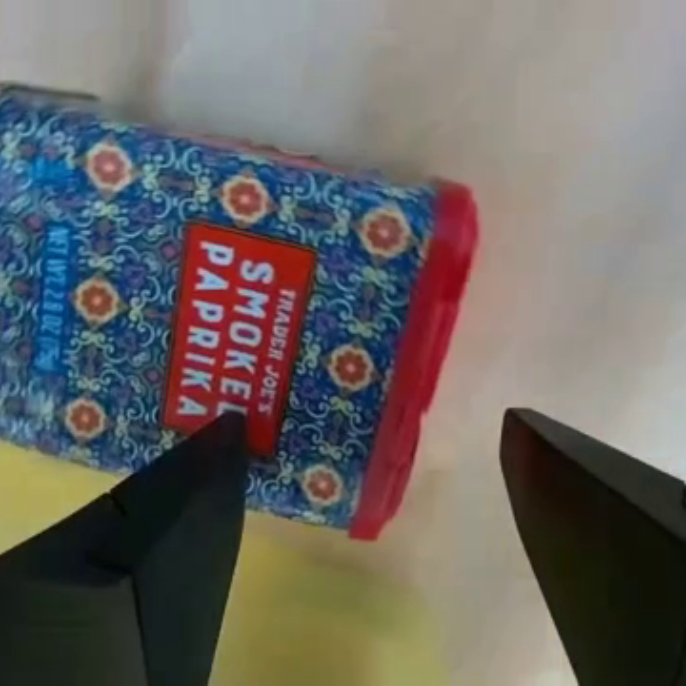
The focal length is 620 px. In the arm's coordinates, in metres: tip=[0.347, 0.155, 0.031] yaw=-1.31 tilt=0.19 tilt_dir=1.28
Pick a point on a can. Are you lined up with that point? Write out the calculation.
Can: at (204, 277)
Going straight down, the gripper lands at: (389, 445)
Error right in the picture ≈ -0.029 m
Error up in the picture ≈ 0.031 m
Picture right, in the arm's axes = (cos(yaw), sin(yaw)) = (cos(-1.31), sin(-1.31)) = (0.258, -0.966)
Picture up, in the arm's axes = (-sin(yaw), cos(yaw)) = (0.966, 0.258)
Move = error right × picture right + error up × picture up = -0.029 × (0.258, -0.966) + 0.031 × (0.966, 0.258) = (0.022, 0.036) m
Target = tip + move = (0.347, 0.155) + (0.022, 0.036) = (0.369, 0.191) m
Distance to move = √(0.022² + 0.036²) = 0.042 m
Lined up (within 0.02 m)? 0.042 ≥ 0.02, so no
